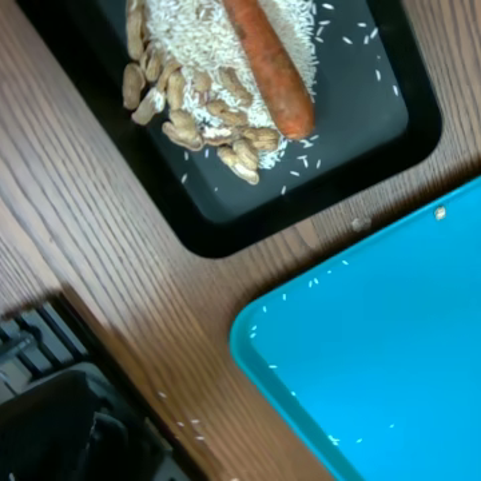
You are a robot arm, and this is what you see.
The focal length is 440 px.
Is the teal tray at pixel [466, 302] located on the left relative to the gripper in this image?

no

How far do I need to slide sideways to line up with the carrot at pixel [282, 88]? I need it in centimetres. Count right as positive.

-1.0

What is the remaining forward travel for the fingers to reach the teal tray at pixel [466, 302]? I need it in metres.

0.237

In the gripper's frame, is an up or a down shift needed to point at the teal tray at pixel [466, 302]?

down

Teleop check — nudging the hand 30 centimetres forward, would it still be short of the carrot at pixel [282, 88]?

no

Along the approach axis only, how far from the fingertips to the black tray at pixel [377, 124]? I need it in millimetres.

235

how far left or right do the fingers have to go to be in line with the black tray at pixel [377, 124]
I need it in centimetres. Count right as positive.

+5.4

